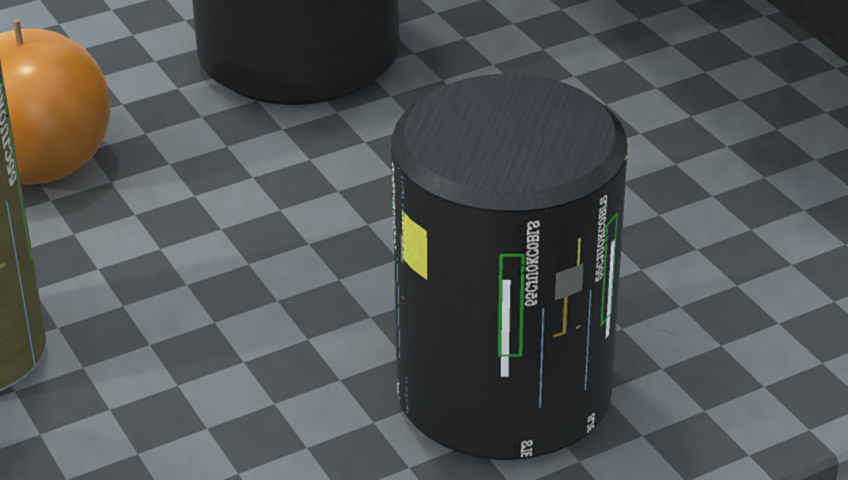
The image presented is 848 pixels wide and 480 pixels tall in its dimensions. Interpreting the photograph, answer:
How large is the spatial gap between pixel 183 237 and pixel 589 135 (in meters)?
0.205

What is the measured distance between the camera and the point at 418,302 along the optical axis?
2.044 ft

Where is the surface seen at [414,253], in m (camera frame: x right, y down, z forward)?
(-0.003, 0.004, 0.613)

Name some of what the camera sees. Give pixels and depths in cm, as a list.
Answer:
- can [507, 263]: 59.6 cm

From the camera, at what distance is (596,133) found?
60.9 centimetres

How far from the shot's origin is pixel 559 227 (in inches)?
23.27

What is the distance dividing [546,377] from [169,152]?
237 millimetres

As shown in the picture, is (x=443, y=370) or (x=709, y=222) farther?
(x=709, y=222)

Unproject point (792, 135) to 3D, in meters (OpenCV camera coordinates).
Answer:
(0.151, -0.043, 0.802)

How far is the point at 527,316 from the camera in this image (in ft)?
1.997

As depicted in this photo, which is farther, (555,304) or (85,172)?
(85,172)

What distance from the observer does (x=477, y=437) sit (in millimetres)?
641

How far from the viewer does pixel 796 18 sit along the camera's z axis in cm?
86.8

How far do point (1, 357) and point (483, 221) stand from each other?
7.35 inches

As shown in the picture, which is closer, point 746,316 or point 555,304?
point 555,304

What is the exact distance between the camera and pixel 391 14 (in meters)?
0.824

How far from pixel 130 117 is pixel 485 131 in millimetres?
252

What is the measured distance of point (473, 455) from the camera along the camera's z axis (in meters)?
0.647
